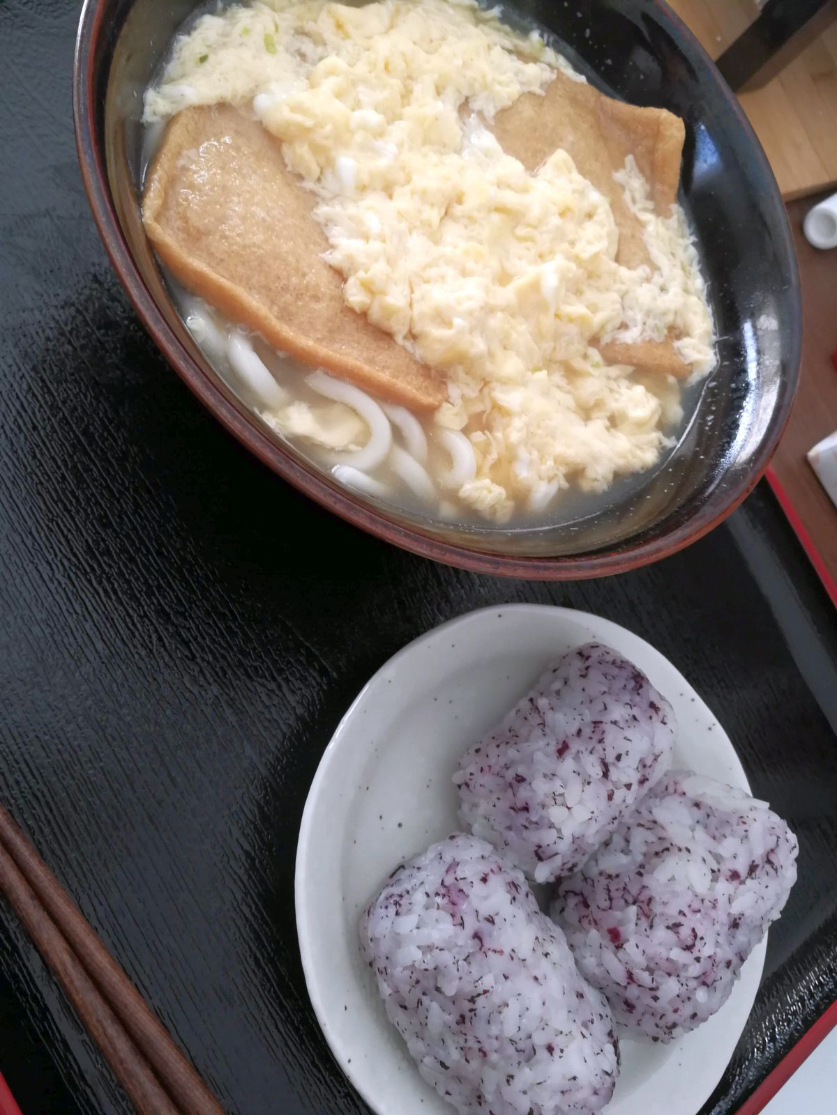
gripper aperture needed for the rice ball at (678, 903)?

Approximately 6.1 cm

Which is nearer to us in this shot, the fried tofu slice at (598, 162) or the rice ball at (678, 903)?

The rice ball

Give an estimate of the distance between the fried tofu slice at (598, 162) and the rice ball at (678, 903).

Approximately 20.4 cm

